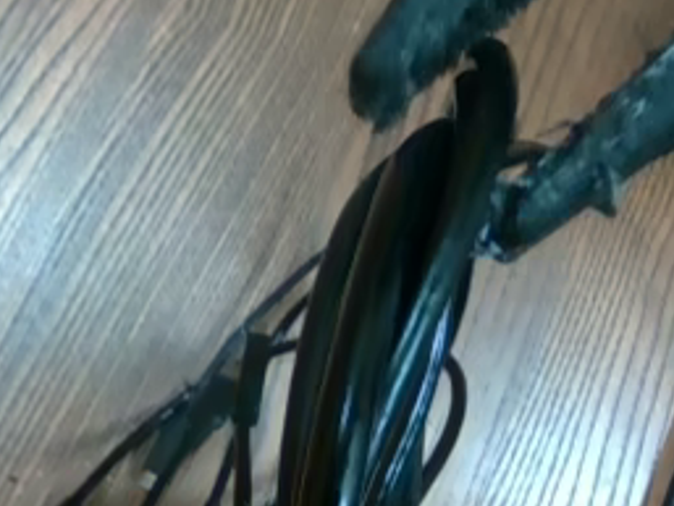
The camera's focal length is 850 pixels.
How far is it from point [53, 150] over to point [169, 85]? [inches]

Roughly 2 in.

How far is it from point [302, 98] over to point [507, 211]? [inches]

Roughly 11 in.

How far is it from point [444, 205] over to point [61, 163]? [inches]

Roughly 11 in.

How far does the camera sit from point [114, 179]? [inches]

It's about 14 in away.

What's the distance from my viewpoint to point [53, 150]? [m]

Its depth is about 0.34 m.

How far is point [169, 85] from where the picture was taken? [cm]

Somewhere near 36 cm.

